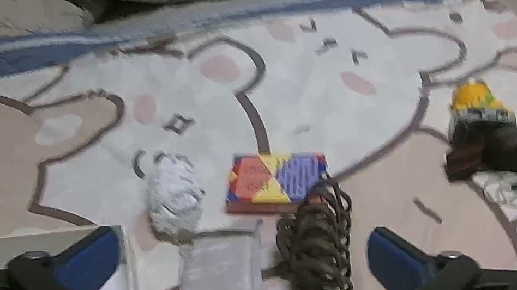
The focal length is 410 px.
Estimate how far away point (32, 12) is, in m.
0.582
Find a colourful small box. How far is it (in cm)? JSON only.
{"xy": [277, 182], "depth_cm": 36.7}
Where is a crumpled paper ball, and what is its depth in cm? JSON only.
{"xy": [174, 194], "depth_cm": 34.5}
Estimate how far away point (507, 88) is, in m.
0.450
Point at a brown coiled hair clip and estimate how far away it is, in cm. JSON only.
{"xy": [318, 240], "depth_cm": 27.7}
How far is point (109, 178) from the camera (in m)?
0.414
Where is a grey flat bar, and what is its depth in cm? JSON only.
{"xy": [221, 279], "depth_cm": 28.9}
